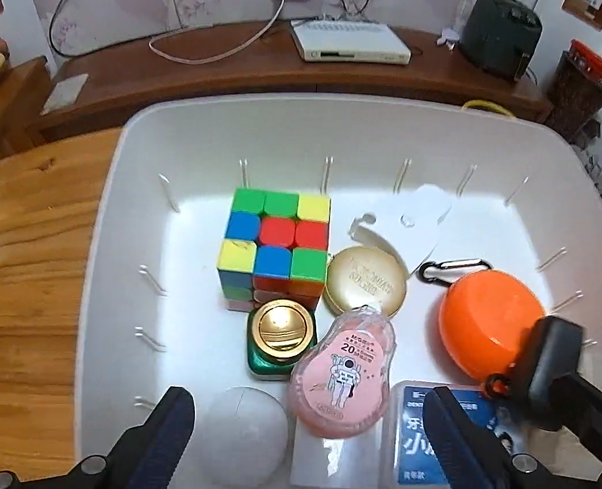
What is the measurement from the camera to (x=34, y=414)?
165mm

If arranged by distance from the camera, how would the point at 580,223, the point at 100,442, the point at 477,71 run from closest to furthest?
the point at 100,442
the point at 580,223
the point at 477,71

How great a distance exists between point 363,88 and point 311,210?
87.5cm

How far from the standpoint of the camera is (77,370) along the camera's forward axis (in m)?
0.11

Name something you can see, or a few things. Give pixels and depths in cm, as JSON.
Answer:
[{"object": "gold-lidded green jar", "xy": [282, 337], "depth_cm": 16.4}, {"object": "colour cube", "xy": [276, 245], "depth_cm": 17.7}, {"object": "pink astronaut case", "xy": [342, 380], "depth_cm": 15.2}, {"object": "gold round tin", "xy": [365, 280], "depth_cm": 21.3}, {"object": "white dome", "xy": [244, 438], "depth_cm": 16.5}, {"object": "white bin", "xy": [121, 156], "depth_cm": 16.5}]

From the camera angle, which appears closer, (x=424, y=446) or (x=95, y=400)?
(x=95, y=400)

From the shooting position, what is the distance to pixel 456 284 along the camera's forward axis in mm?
198

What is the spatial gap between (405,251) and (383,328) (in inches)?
2.65

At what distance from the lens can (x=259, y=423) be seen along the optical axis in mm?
169

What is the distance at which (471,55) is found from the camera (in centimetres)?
101.0

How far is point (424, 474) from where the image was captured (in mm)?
138

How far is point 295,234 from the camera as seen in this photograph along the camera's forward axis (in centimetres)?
18.2

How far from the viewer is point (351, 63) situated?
35.70 inches

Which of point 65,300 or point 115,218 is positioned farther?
point 65,300

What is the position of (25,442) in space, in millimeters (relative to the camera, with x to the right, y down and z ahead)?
(-187, 121, 153)

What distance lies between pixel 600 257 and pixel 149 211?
1.002ft

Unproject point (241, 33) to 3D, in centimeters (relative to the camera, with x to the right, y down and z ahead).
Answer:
(-19.0, -69.4, 98.9)

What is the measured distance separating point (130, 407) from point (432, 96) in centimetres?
109.4
